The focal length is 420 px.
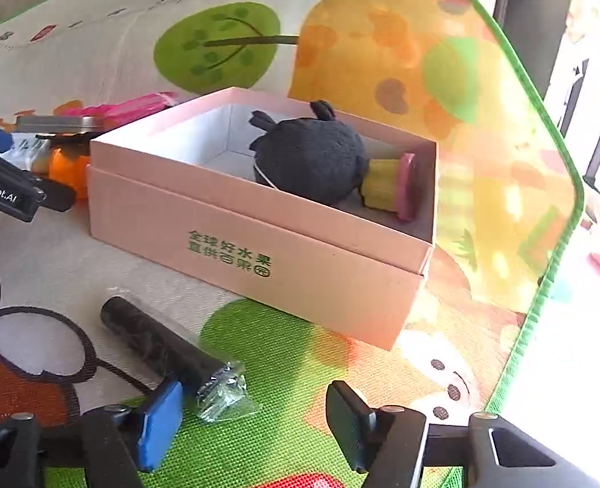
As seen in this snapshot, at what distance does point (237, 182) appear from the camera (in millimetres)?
204

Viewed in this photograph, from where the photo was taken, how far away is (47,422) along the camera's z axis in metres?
0.141

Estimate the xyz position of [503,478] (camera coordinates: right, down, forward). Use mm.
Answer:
(38, 40, 61)

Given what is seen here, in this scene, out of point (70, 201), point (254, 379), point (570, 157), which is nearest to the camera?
point (254, 379)

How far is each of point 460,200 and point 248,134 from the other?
209 mm

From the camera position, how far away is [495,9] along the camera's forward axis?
2.085ft

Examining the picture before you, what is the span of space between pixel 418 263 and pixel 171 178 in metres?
0.131

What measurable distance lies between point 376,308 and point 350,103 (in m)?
0.271

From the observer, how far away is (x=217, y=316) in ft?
0.723

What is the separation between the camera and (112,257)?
0.791ft

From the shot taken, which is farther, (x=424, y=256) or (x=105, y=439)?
(x=424, y=256)

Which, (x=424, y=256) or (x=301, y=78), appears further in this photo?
(x=301, y=78)

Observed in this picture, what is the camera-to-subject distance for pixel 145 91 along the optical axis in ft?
1.551

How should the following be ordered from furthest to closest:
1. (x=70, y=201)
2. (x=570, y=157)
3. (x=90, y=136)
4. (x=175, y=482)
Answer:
(x=570, y=157), (x=90, y=136), (x=70, y=201), (x=175, y=482)

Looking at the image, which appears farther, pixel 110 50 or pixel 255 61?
pixel 110 50

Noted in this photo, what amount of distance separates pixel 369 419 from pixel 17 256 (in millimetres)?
233

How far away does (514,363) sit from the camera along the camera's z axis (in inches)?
9.68

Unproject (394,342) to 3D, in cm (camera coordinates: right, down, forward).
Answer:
(5.0, 5.1, 21.6)

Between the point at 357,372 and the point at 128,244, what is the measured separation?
15.4 centimetres

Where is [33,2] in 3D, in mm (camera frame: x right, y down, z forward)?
(-769, -768, 947)

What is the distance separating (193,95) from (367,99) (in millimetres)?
195

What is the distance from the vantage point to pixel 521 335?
10.65 inches

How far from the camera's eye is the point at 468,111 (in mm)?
404
